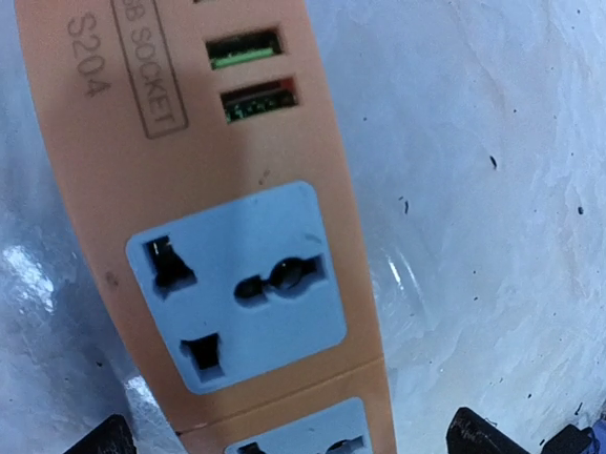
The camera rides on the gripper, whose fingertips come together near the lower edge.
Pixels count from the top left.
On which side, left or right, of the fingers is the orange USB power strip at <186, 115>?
left
